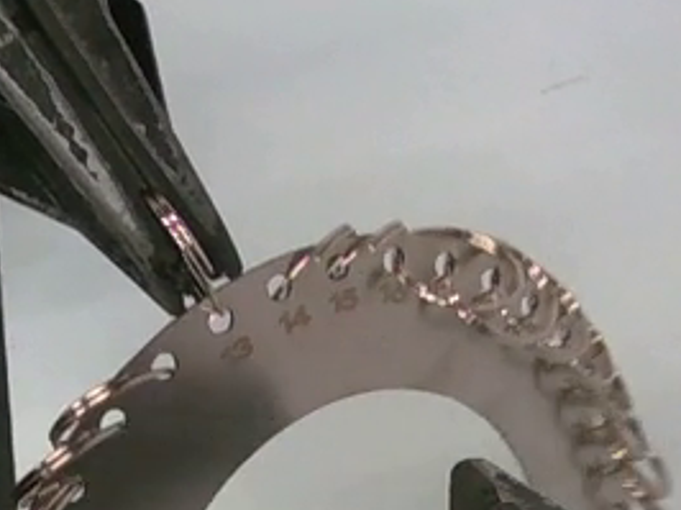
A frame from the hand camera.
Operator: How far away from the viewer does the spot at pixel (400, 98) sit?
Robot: 56.6 cm
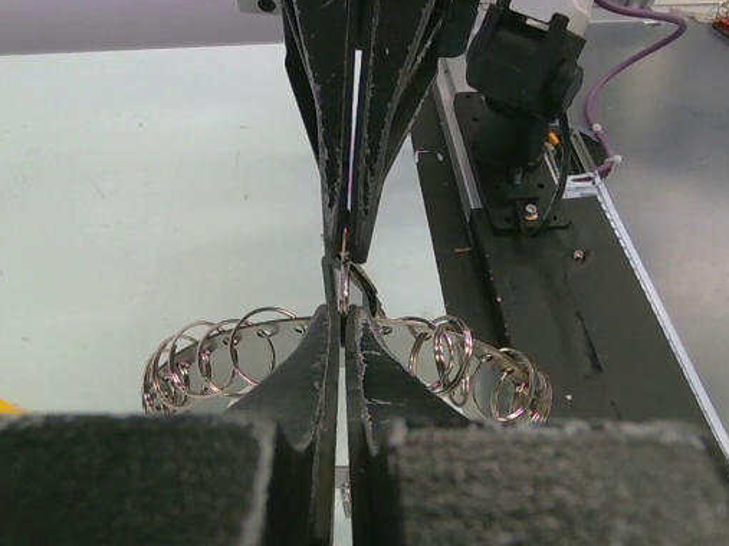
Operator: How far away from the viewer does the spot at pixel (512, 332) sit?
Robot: 42.6 cm
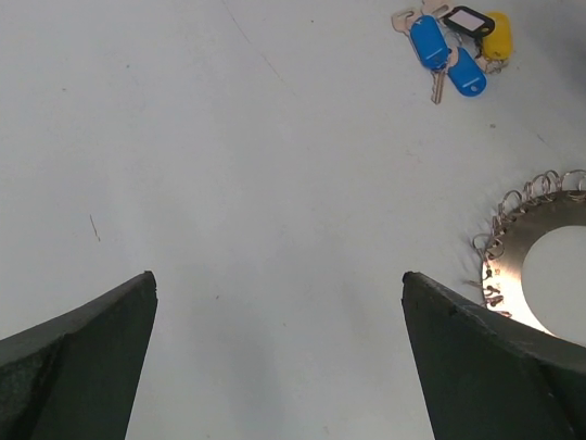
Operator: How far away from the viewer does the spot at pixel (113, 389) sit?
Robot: 11.0 cm
